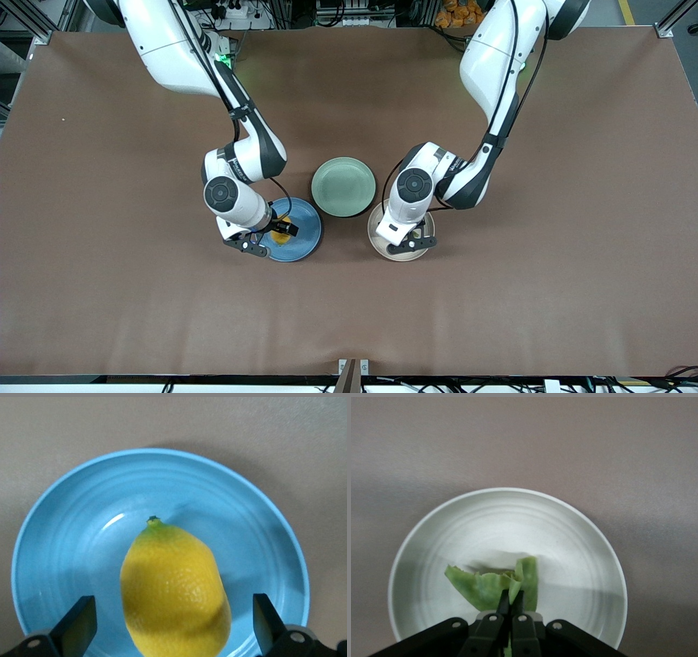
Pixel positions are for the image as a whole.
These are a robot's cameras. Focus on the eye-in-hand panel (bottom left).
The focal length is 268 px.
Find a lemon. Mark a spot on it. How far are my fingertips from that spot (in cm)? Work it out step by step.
Where the fingertips would meet: at (174, 598), depth ~ 16.4 cm
Lemon: at (174, 592), depth ~ 13.2 cm
Ahead = object depth - fingertip depth = 13.2 - 16.4 = -3.2 cm
Right of the fingertips ~ 0.2 cm
Down from the fingertips ~ -1.4 cm
Distance = sqrt(ahead**2 + right**2 + down**2) = sqrt((-3.2)**2 + 0.2**2 + (-1.4)**2) = 3.5 cm
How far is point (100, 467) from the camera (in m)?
0.166
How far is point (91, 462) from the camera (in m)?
0.158
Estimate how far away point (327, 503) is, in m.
0.181
